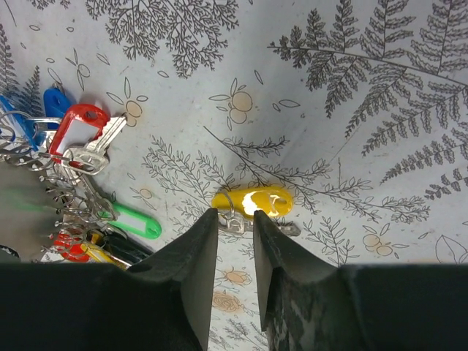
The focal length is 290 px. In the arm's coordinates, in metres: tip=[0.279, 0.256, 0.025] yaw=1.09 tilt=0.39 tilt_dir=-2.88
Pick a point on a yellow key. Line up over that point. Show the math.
Yellow key: pixel (273, 200)
Where the gripper would land: (243, 196)
Error right in the picture ≈ 0.017 m
Error up in the picture ≈ 0.000 m
Picture right, in the arm's axes = (cos(yaw), sin(yaw)) = (cos(1.09), sin(1.09)) = (0.462, 0.887)
Picture up, in the arm's axes = (-sin(yaw), cos(yaw)) = (-0.887, 0.462)
Move = error right × picture right + error up × picture up = 0.017 × (0.462, 0.887) + 0.000 × (-0.887, 0.462) = (0.008, 0.015) m
New position = tip + move = (0.279, 0.256) + (0.008, 0.015) = (0.287, 0.271) m
Length of the move = √(0.008² + 0.015²) = 0.017 m
Lined up to begin with (within 0.02 m)? 0.017 < 0.02, so yes
